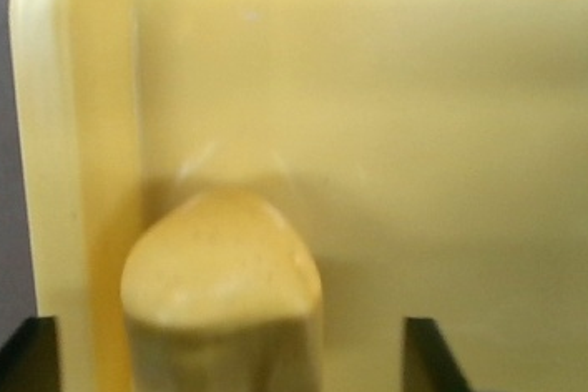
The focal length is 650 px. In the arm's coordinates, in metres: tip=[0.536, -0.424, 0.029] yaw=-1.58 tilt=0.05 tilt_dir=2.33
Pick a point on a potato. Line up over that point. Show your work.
Potato: pixel (221, 333)
Spot straight below the gripper: (232, 365)
Error right in the picture ≈ -0.001 m
Error up in the picture ≈ 0.013 m
Picture right, in the arm's axes = (cos(yaw), sin(yaw)) = (cos(-1.58), sin(-1.58)) = (-0.009, -1.000)
Picture up, in the arm's axes = (-sin(yaw), cos(yaw)) = (1.000, -0.009)
Move = error right × picture right + error up × picture up = -0.001 × (-0.009, -1.000) + 0.013 × (1.000, -0.009) = (0.013, 0.001) m
New position = tip + move = (0.536, -0.424) + (0.013, 0.001) = (0.549, -0.423) m
Distance to move = √(0.013² + 0.001²) = 0.013 m
Lined up already (within 0.02 m)? 0.013 < 0.02, so yes
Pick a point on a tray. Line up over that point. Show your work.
Tray: pixel (484, 133)
Spot straight below the gripper: (232, 365)
Error right in the picture ≈ 0.072 m
Error up in the picture ≈ 0.055 m
Picture right, in the arm's axes = (cos(yaw), sin(yaw)) = (cos(-1.58), sin(-1.58)) = (-0.009, -1.000)
Picture up, in the arm's axes = (-sin(yaw), cos(yaw)) = (1.000, -0.009)
Move = error right × picture right + error up × picture up = 0.072 × (-0.009, -1.000) + 0.055 × (1.000, -0.009) = (0.054, -0.072) m
New position = tip + move = (0.536, -0.424) + (0.054, -0.072) = (0.590, -0.496) m
Distance to move = √(0.054² + (-0.072)²) = 0.090 m
Lined up already (within 0.02 m)? 0.090 ≥ 0.02, so no
